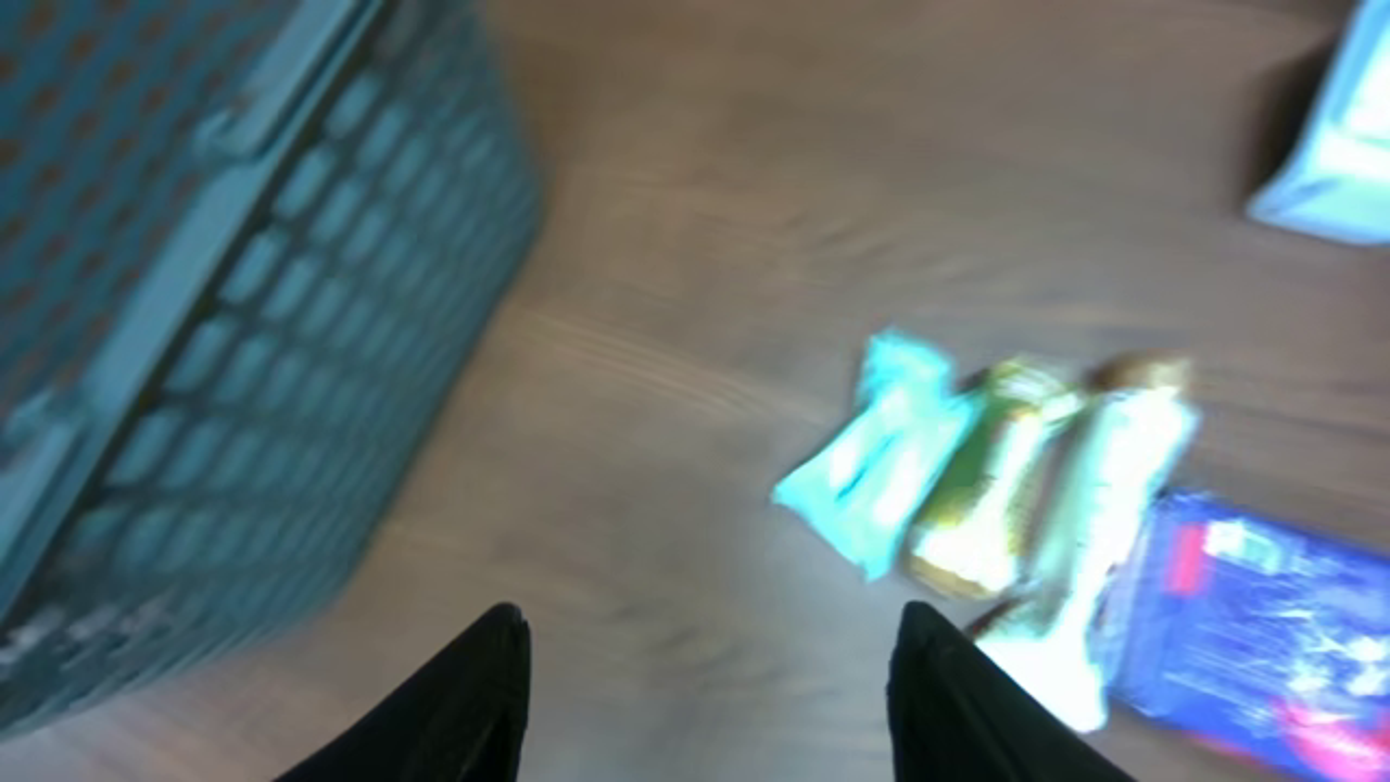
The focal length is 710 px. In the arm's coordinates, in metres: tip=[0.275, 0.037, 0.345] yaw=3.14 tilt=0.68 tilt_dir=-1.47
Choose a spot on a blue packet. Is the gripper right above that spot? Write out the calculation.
Blue packet: at (1247, 609)
Where the gripper would land: (739, 568)
Gap right in the picture ≈ 0.259 m
Gap up in the picture ≈ -0.017 m
Picture right, in the arm's axes = (cos(yaw), sin(yaw)) = (cos(3.14), sin(3.14)) = (-1.000, 0.002)
Picture up, in the arm's axes = (-sin(yaw), cos(yaw)) = (-0.002, -1.000)
Move = gap right * picture right + gap up * picture up = 0.259 * (-1.000, 0.002) + (-0.017) * (-0.002, -1.000) = (-0.259, 0.018) m
Goal = tip + move = (0.275, 0.037) + (-0.259, 0.018) = (0.016, 0.055) m
Length of the move = sqrt((-0.259)^2 + 0.018^2) = 0.260 m
Lined up (within 0.02 m)? 0.260 >= 0.02, so no
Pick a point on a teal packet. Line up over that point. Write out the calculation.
Teal packet: at (856, 489)
Where the gripper would land: (739, 568)
Gap right in the picture ≈ 0.070 m
Gap up in the picture ≈ 0.047 m
Picture right, in the arm's axes = (cos(yaw), sin(yaw)) = (cos(3.14), sin(3.14)) = (-1.000, 0.002)
Picture up, in the arm's axes = (-sin(yaw), cos(yaw)) = (-0.002, -1.000)
Move = gap right * picture right + gap up * picture up = 0.070 * (-1.000, 0.002) + 0.047 * (-0.002, -1.000) = (-0.070, -0.047) m
Goal = tip + move = (0.275, 0.037) + (-0.070, -0.047) = (0.205, -0.010) m
Length of the move = sqrt((-0.070)^2 + (-0.047)^2) = 0.084 m
Lined up to begin with (within 0.02 m)? 0.084 >= 0.02, so no
